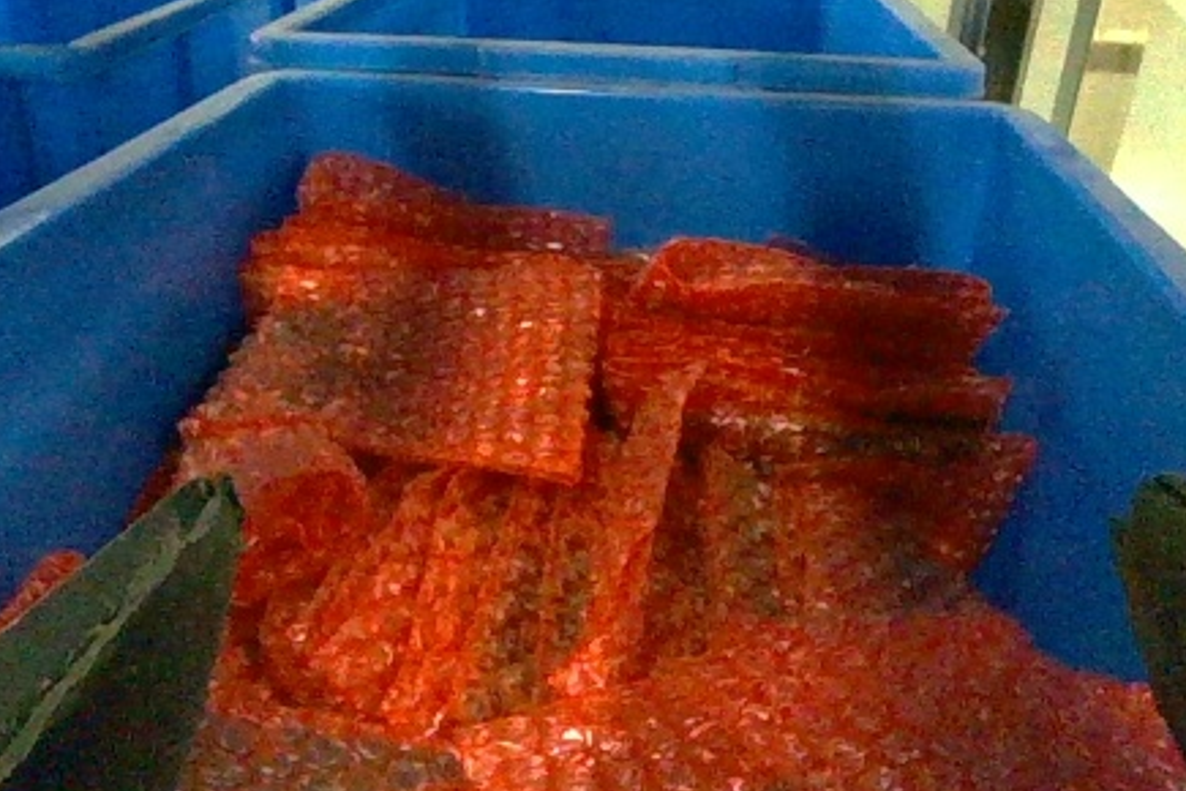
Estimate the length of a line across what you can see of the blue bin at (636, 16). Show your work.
Real span: about 34.5 cm
Endpoints: (319, 5), (934, 28)
Apparent span = sqrt((934 - 319)^2 + (28 - 5)^2) = 615 px
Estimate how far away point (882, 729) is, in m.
0.227
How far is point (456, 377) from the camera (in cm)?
37.7
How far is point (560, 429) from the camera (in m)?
0.351
